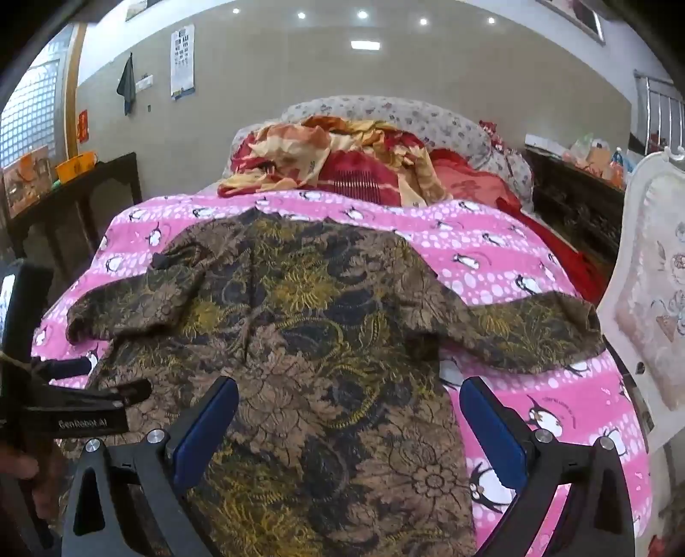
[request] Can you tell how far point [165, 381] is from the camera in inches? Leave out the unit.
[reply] 8.7
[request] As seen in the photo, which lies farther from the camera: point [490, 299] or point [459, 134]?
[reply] point [459, 134]
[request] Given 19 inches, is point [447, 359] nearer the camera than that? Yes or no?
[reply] yes
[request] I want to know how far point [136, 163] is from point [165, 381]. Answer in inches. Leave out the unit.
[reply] 75.0
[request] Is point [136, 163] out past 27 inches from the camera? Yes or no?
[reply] yes
